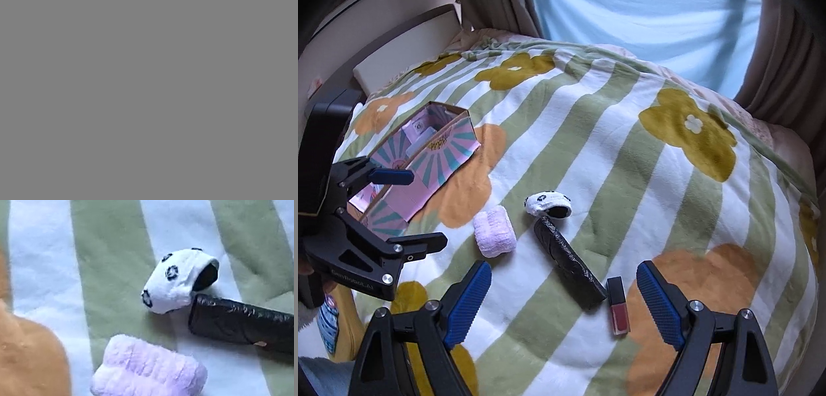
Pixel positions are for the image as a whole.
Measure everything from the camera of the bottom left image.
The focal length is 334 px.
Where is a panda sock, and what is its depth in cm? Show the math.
Location: (179, 280)
Endpoints: (148, 308), (206, 252)
Size in pixels = √((206 - 148)² + (308 - 252)²) = 81 px
Real size ≈ 5.8 cm
Depth = focal length × real size / size in pixels = 334 × 5.8 / 81 = 23.9 cm
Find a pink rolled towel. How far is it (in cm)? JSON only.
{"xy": [150, 381], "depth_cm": 20.5}
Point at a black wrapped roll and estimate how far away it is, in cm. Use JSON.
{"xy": [268, 330], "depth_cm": 24.0}
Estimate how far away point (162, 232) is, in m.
0.265
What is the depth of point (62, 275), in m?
0.263
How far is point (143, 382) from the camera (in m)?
0.205
